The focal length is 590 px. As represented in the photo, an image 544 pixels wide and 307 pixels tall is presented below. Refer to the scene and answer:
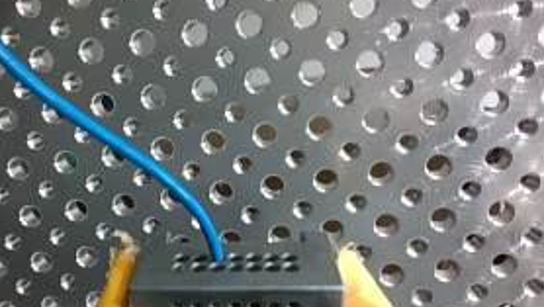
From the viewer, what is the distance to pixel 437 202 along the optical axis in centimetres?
22.2

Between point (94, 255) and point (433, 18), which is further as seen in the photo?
point (94, 255)

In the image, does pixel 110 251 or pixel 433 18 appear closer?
pixel 433 18

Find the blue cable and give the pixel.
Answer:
(98, 130)

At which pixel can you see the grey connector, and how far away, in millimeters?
(235, 284), 116 millimeters

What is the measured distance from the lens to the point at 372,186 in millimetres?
222

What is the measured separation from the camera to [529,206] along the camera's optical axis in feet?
0.72

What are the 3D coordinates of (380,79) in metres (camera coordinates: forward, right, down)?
(0.215, 0.038, -0.026)

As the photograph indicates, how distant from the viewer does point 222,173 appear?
22.4 centimetres

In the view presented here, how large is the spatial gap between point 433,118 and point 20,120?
0.512 feet

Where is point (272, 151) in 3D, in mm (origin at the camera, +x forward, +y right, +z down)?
(222, 0, -1)

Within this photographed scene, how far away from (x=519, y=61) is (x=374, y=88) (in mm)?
49

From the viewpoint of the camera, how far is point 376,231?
226mm

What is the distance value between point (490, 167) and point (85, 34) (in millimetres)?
155

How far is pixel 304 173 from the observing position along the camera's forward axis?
0.22 metres

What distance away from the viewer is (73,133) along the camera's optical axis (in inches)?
8.87

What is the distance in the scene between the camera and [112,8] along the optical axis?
21.5 cm

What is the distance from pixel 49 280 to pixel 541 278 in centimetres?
19.2
